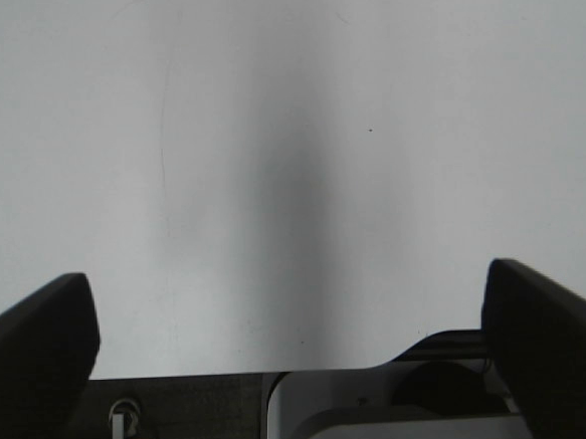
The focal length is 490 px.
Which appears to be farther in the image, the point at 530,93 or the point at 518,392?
the point at 530,93

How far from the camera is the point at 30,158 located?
0.303 meters

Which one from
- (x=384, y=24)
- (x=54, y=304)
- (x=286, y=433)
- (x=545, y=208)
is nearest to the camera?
(x=54, y=304)

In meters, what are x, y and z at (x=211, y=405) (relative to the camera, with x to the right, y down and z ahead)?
(-0.189, 0.431, 1.178)

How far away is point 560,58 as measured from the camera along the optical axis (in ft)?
1.130

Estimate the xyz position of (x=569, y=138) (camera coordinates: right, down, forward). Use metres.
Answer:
(0.194, -0.057, 0.351)

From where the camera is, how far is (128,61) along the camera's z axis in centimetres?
30.5

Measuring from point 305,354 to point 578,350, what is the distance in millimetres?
259

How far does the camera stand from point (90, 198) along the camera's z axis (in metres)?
0.310

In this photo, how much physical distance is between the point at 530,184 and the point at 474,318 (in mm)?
102

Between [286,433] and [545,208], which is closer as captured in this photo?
[545,208]

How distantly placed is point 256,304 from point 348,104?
5.73 inches

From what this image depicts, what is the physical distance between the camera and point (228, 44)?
0.313 metres

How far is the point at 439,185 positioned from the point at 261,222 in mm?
125

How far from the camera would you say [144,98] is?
1.013 feet

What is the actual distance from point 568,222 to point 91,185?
32.4 centimetres

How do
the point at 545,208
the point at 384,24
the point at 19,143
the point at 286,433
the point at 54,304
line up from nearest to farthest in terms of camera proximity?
the point at 54,304 < the point at 19,143 < the point at 384,24 < the point at 545,208 < the point at 286,433

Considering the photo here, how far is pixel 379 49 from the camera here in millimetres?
326

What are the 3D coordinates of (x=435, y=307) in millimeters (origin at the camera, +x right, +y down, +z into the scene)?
(98, 61, 346)

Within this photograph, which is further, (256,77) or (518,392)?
(256,77)

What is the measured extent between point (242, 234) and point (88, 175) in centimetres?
10.2

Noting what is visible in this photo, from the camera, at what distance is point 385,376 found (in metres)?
0.558

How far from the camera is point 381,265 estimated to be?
33.9cm
